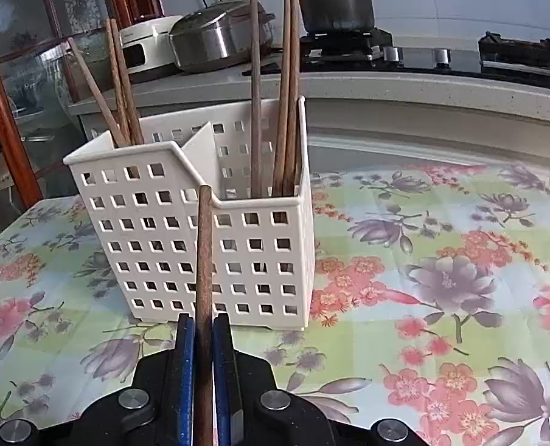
Need depth of the point at (83, 36) from the camera. (in inches)
52.2 in

Is distance camera to the point at (245, 316) smaller than 21 in?
Yes

How far does the point at (220, 156) lie from the point of view of this shot (inches)?
11.1 in

